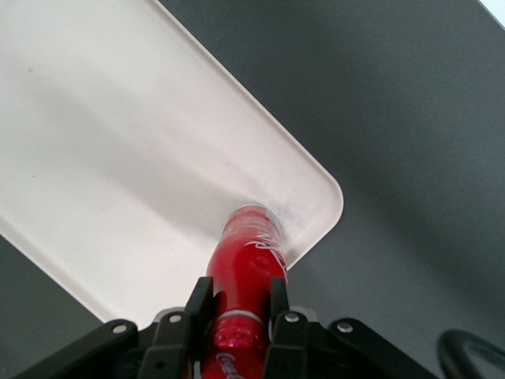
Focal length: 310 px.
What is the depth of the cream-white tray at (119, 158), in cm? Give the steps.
Actual span ≈ 27.4 cm
Edges: (25, 254), (218, 62)
Span in pixels = √((218 − 25)² + (254 − 62)²) = 272 px
Distance from the camera = focal length × actual span / span in pixels = 310 × 27.4 / 272 = 31.2 cm
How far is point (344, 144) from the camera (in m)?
0.30
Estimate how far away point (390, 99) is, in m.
0.29
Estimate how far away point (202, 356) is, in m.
0.12
